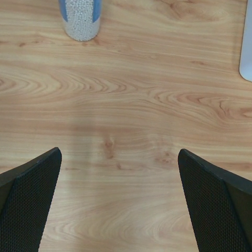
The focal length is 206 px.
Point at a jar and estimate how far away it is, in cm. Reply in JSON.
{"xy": [81, 18], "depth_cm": 27.9}
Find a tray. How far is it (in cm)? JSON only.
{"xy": [249, 47], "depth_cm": 35.2}
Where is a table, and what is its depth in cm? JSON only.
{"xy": [122, 94], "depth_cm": 32.6}
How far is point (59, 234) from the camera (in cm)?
27.8
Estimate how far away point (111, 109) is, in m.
0.320
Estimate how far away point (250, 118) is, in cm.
35.4
